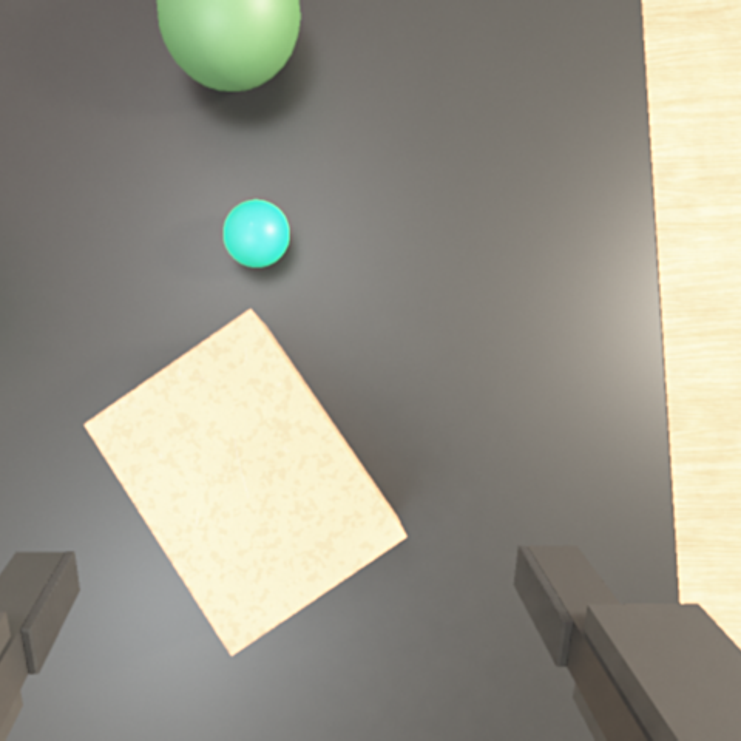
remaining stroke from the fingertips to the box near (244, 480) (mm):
116
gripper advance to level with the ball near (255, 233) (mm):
182
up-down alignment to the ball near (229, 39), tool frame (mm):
up: 150
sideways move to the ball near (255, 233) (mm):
left: 19
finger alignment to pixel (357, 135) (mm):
right: 34, up: 110
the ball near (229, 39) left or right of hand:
left
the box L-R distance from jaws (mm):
left: 22
